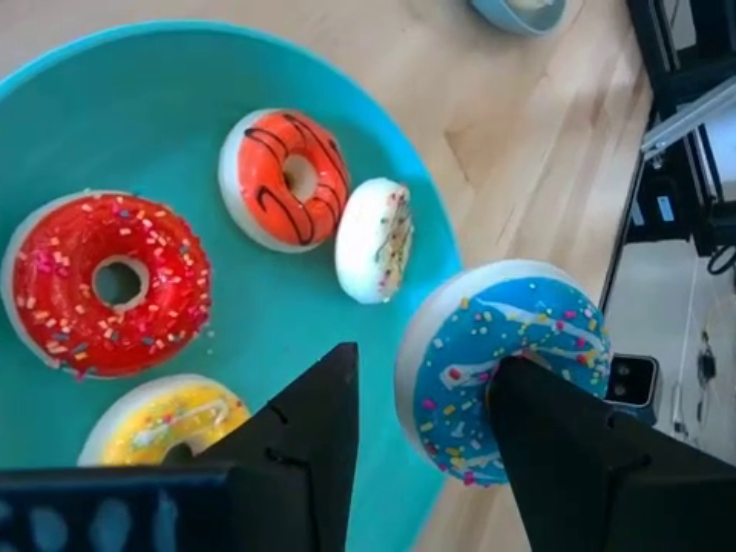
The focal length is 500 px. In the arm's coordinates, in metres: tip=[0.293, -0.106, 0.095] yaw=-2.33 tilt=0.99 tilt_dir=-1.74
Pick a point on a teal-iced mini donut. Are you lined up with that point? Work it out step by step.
Teal-iced mini donut: at (463, 341)
Where the gripper would land, going straight down: (236, 361)
Gap right in the image ≈ -0.013 m (measured in the arm's xy plane; from this camera angle, the point appears right of the landing spot)
Gap up in the image ≈ 0.005 m
Image right, in the arm's axes = (cos(yaw), sin(yaw)) = (cos(-2.33), sin(-2.33)) = (-0.688, -0.725)
Image up, in the arm's axes = (-sin(yaw), cos(yaw)) = (0.725, -0.688)
Move = gap right * image right + gap up * image up = -0.013 * (-0.688, -0.725) + 0.005 * (0.725, -0.688) = (0.013, 0.006) m
Goal = tip + move = (0.293, -0.106) + (0.013, 0.006) = (0.306, -0.100) m
Distance to move = sqrt(0.013^2 + 0.006^2) = 0.014 m
Lined up (within 0.02 m)? 0.014 < 0.02, so yes
